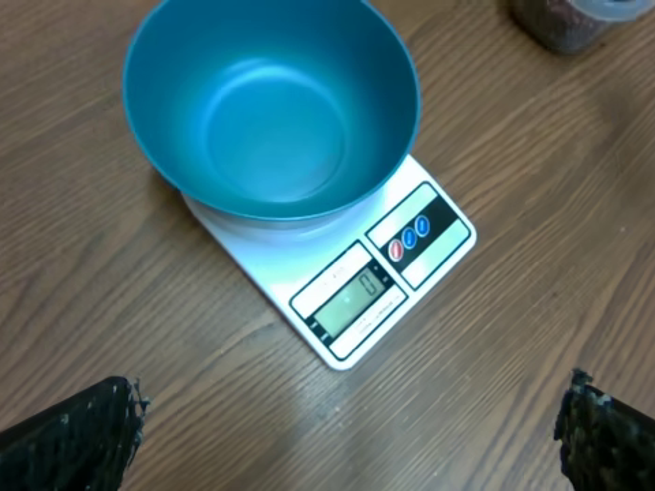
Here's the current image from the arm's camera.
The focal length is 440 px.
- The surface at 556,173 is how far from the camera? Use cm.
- Around 37.6 cm.
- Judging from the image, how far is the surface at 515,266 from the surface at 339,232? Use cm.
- I get 14.8 cm.
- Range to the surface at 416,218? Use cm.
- I'd say 32.8 cm.
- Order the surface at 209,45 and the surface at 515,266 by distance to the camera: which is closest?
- The surface at 209,45 is nearer the lens.
